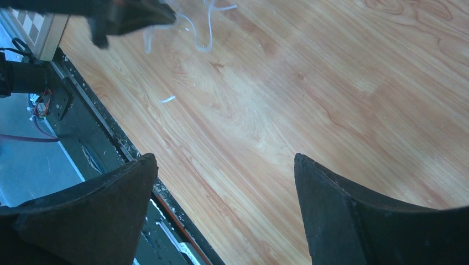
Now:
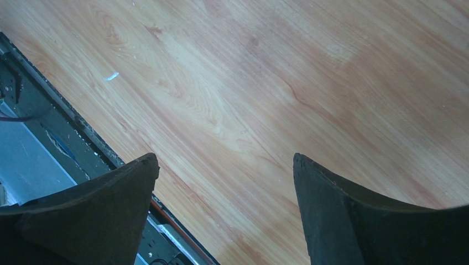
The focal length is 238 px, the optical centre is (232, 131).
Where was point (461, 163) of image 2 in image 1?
[460, 170]
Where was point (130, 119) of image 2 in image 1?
[176, 136]
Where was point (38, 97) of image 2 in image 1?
[84, 116]
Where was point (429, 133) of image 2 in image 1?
[434, 146]
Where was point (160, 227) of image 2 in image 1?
[182, 245]
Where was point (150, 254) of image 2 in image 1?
out of view
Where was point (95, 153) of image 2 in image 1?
hidden
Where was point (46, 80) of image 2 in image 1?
[96, 101]
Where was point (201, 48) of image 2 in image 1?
[255, 80]
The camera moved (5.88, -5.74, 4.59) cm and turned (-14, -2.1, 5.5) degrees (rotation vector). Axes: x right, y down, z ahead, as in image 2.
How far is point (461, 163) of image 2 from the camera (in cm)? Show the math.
In image 1: (460, 170)
Lens distortion: small
Without the rotation = (460, 170) rotated by (14, 2.1, -5.5) degrees = (478, 89)
Disparity in y = 89 − 163 = -74 px
Pixels from centre = 89 − 131 = -42 px
Depth = (focal length × move down − pixels from centre × move ahead) / disparity = (238 × (-5.74) − (-42) × 4.59) / (-74) = (-1366.12 − (-192.78)) / (-74) = -1173.34 / (-74) = 15.9 cm
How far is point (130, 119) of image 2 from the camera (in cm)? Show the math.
In image 1: (176, 136)
Lens distortion: small
Without the rotation = (176, 136) rotated by (14, 2.1, -5.5) degrees = (182, 82)
Disparity in x = 182 − 130 = 52 px
Pixels from centre = 182 − 232 = -50 px
Depth = (focal length × move right − pixels from centre × move ahead) / disparity = (238 × 5.88 − (-50) × 4.59) / 52 = (1399.44 − (-229.5)) / 52 = 1628.94 / 52 = 31.3 cm
